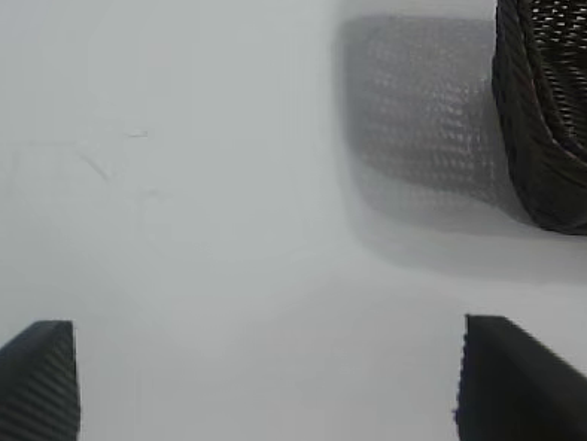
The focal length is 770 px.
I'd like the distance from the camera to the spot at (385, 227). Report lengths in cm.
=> 43.2 cm
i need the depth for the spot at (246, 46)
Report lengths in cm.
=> 50.7 cm
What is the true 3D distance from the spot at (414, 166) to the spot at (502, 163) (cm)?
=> 5.5 cm
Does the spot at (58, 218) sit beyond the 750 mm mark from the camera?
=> no
